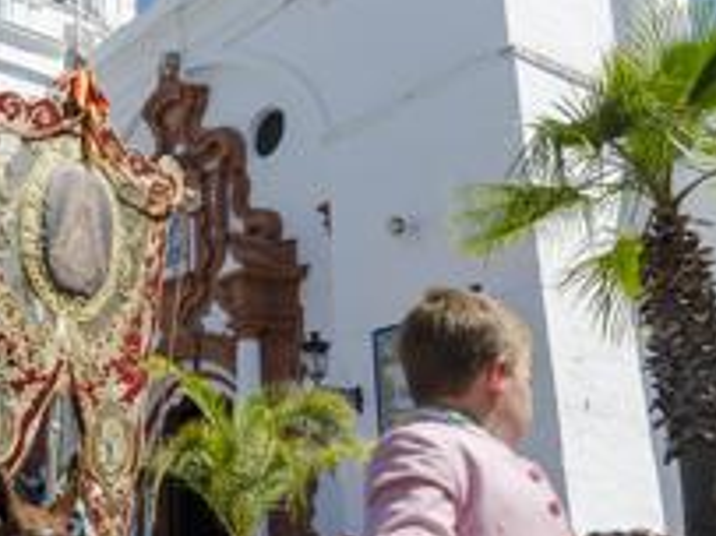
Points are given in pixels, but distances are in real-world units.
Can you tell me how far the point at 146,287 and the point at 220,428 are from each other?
2.61 m

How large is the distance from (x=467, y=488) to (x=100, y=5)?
75.3 ft

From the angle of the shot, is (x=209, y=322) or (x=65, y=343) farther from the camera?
(x=209, y=322)

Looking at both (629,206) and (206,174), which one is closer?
(629,206)

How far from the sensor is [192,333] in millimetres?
16925

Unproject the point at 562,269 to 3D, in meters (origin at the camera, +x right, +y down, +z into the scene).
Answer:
(2.22, -0.02, 13.61)

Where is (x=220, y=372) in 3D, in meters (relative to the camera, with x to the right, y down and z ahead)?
(-2.04, 1.50, 16.66)

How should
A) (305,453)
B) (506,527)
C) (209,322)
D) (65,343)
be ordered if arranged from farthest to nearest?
(209,322) > (305,453) > (65,343) > (506,527)

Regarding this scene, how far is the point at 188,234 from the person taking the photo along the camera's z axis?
58.5 feet

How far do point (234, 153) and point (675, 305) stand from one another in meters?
9.84

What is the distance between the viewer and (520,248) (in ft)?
44.6

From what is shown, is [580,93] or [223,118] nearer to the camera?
[580,93]

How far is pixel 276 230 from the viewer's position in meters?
17.0

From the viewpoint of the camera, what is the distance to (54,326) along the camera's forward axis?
33.8 ft

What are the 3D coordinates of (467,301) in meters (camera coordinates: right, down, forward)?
(0.19, 0.06, 2.15)

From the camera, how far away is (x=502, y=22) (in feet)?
47.4

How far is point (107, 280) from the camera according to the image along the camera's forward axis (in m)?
10.9

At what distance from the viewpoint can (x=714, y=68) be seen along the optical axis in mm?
9004

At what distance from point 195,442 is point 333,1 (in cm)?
700

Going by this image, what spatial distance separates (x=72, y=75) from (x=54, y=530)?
8932 mm

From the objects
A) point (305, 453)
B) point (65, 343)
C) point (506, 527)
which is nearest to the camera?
point (506, 527)

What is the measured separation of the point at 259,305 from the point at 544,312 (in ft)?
15.0

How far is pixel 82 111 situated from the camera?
443 inches
